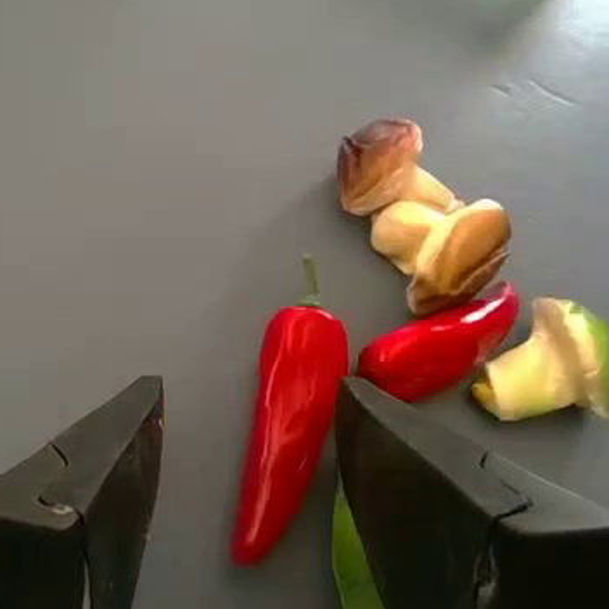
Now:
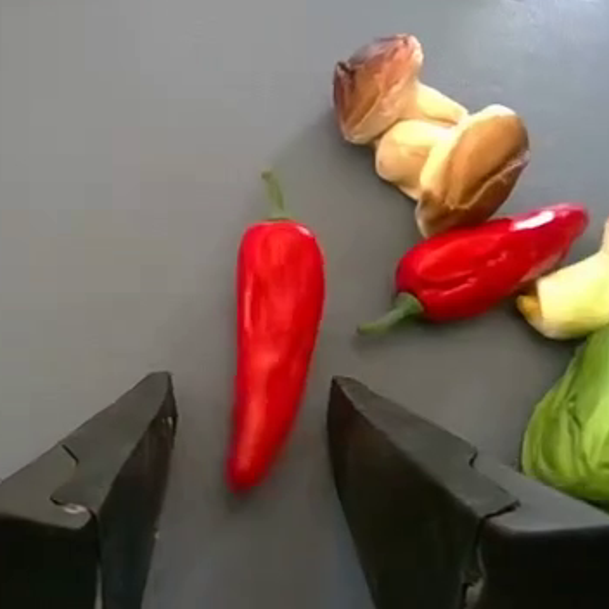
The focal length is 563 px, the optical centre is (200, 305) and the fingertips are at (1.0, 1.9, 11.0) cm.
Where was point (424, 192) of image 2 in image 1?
[418, 275]
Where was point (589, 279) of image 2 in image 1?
[531, 365]
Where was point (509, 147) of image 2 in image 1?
[496, 241]
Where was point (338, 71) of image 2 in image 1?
[344, 146]
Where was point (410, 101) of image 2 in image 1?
[409, 183]
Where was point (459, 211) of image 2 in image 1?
[448, 296]
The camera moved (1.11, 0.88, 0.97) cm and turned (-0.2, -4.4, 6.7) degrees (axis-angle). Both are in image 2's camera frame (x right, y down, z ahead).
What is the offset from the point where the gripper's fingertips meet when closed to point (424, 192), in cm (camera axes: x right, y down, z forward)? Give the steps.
Same point in image 1: (418, 275)
Lens distortion: small
With the camera's turn undone = (418, 275) rotated by (0.2, 4.4, -6.7) degrees = (464, 243)
Shift in y = 243 − 192 = 51 px
Pixels from centre = 243 − 305 = -62 px
Depth = (focal length × move down − pixels from centre × move ahead) / shift = (563 × 0.88 − (-62) × 0.97) / 51 = (495.44 − (-60.14)) / 51 = 555.58 / 51 = 10.9 cm
Right of the camera = (x − centre x) × depth / focal length = (424 − 200) × 10.9 / 563 = 4.3 cm
Down from the camera = (y − centre y) × depth / focal length = (192 − 305) × 10.9 / 563 = -2.2 cm
Offset = (right, down, depth) − fingertips = (4.3, -2.2, 10.9) − (1.0, 1.9, 11.0) = (3.3, -4.1, -0.1) cm
Between the fingers? no
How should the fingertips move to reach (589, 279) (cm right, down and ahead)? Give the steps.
Same point in image 1: (531, 365)
Lens distortion: small
With the camera's turn undone = (531, 365) rotated by (0.2, 4.4, -6.7) degrees = (597, 322)
Shift in y = 322 − 279 = 43 px
Pixels from centre = 322 − 305 = 17 px
Depth = (focal length × move down − pixels from centre × move ahead) / shift = (563 × 0.88 − 17 × 0.97) / 43 = (495.44 − 16.49) / 43 = 478.95 / 43 = 11.1 cm
Right of the camera = (x − centre x) × depth / focal length = (589 − 200) × 11.1 / 563 = 7.7 cm
Down from the camera = (y − centre y) × depth / focal length = (279 − 305) × 11.1 / 563 = -0.5 cm
Offset = (right, down, depth) − fingertips = (7.7, -0.5, 11.1) − (1.0, 1.9, 11.0) = (6.7, -2.4, 0.1) cm
Between the fingers? no
